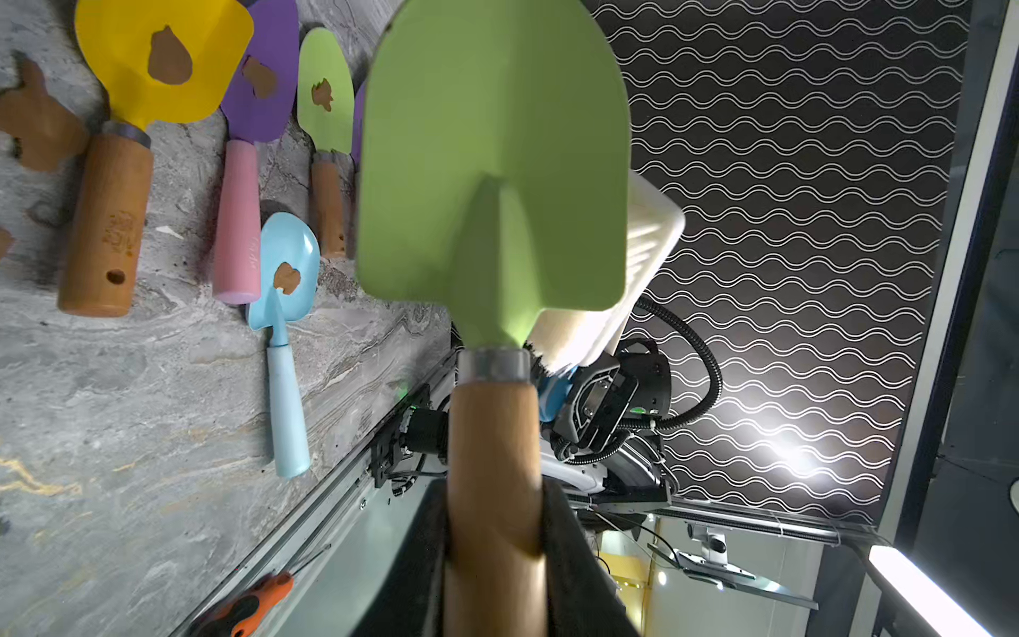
- Dragging the mouse pointer from the pink handle to the green hand trowel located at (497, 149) in this image, which way would it move, right or left?
a. left
b. right
- b.
- If the pink handle were perfectly sharp in this shot, would any blur on the green hand trowel come from it being in front of the focus or behind the focus?
a. behind the focus
b. in front of the focus
- b.
- A tool is carried from the green hand trowel straight over to the pink handle. Does it head right or left in the picture?
a. right
b. left
- b.
- Compared with the pink handle, does the green hand trowel need the focus ring turned more toward infinity?
a. yes
b. no
- b.
